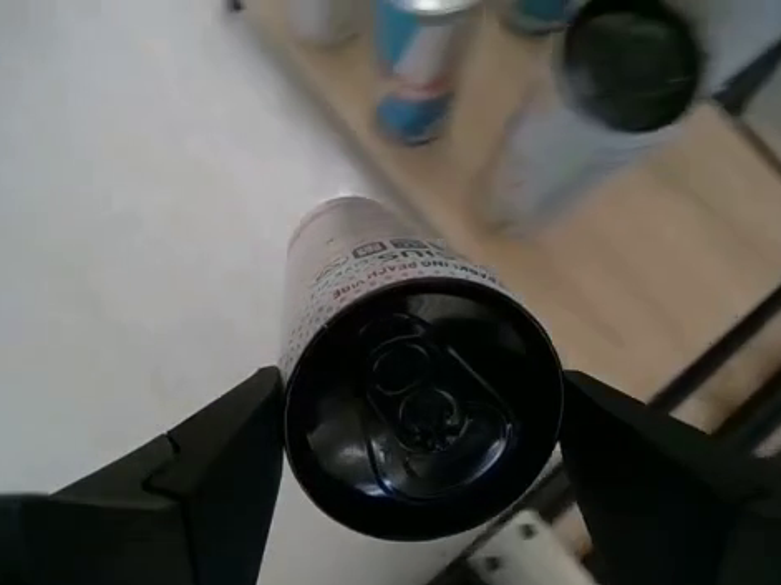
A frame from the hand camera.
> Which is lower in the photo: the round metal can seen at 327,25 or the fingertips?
The fingertips.
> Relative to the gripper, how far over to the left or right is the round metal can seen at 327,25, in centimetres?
Left 3.8cm.
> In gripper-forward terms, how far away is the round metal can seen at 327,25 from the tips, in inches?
Approx. 10.6in.
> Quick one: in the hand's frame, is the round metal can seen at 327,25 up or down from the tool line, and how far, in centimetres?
Up 9.8cm.
